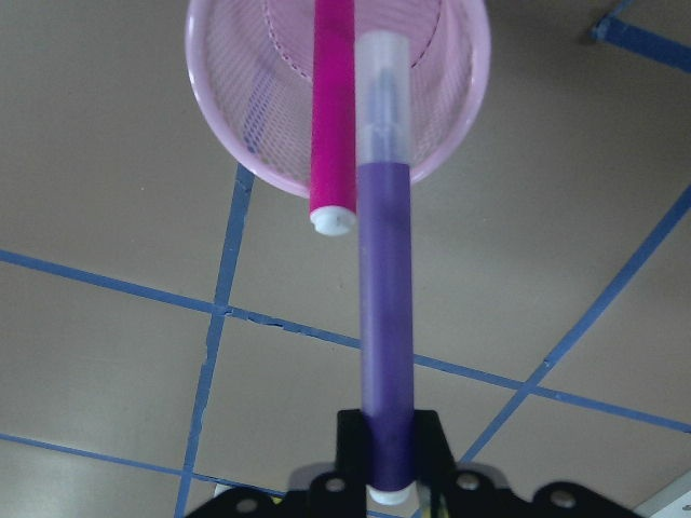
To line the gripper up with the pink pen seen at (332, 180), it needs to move 0.017 meters to the left.
